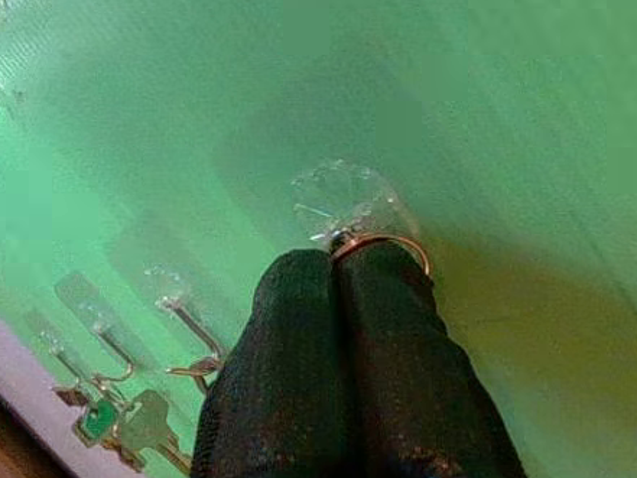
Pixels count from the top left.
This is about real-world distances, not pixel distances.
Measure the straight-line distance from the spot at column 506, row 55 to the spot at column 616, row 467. About 7.6cm
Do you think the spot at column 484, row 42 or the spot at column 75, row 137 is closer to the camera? The spot at column 484, row 42
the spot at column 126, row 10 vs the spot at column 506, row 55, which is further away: The spot at column 126, row 10
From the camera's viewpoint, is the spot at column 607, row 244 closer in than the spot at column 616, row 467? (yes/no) Yes
